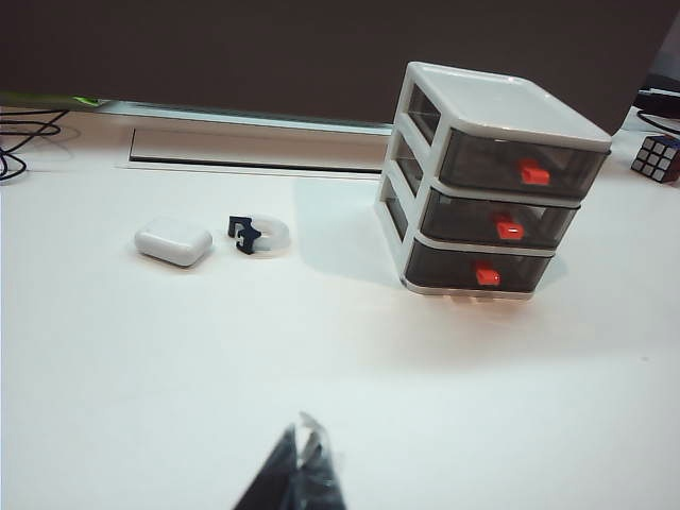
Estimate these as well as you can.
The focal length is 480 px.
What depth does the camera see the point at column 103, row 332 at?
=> 32.6cm.
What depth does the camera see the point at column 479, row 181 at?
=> 36.4cm.
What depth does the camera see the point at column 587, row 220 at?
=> 62.1cm.
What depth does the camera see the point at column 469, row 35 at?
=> 66.6cm.
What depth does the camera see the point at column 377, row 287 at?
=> 42.2cm.
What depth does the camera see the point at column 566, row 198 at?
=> 37.6cm.
